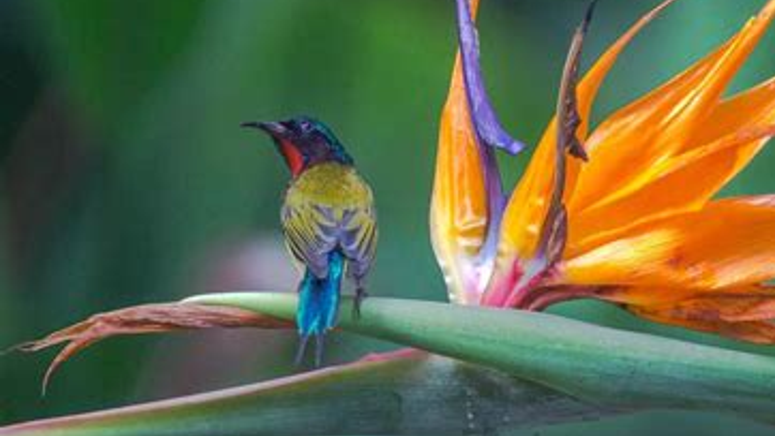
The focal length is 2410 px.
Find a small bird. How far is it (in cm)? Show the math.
Position in the image: (322, 223)
Edge pixels: (311, 118), (320, 364)
Apparent size = √((320 − 311)² + (364 − 118)²) = 246 px
Physical size ≈ 7.9 cm
Depth = focal length × physical size / apparent size = 2410 × 7.9 / 246 = 77.4 cm
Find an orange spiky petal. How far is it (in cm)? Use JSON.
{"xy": [546, 148], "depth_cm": 82.2}
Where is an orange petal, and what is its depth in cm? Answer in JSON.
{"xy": [461, 172], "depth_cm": 84.5}
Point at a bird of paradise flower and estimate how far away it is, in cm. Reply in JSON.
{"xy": [626, 199], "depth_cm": 82.7}
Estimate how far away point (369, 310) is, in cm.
75.1
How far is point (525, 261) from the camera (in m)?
0.83
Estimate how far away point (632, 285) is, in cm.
80.8
